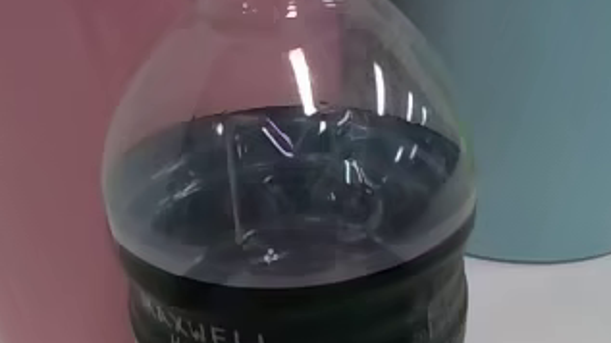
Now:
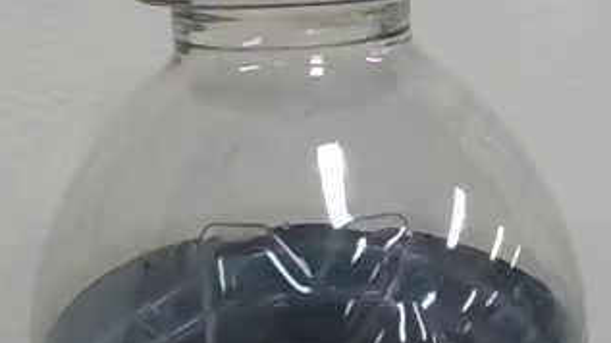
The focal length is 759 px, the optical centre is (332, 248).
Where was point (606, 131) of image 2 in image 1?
out of view
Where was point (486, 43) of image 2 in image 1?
out of view
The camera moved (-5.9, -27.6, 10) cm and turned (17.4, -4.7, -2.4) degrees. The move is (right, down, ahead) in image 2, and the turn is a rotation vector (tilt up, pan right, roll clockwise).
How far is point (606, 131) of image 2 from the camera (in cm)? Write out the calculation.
Match in image 1: out of view, so can't triangulate
Depth by eye ~ 21.7 cm
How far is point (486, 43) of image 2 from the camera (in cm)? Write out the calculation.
Match in image 1: out of view, so can't triangulate
Depth by eye ~ 20.9 cm
